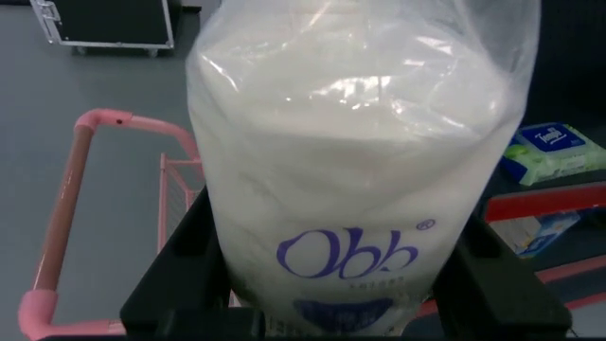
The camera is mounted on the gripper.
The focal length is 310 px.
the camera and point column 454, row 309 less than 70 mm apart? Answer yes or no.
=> No
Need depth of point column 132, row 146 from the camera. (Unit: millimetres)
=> 1759 mm.
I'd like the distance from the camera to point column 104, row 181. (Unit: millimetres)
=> Somewhere near 1590 mm.
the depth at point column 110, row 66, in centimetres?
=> It's 225.1 cm away.
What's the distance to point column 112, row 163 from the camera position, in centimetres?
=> Looks like 166.4 cm.
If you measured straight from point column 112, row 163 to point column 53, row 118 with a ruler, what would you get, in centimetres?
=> My estimate is 57.1 cm.
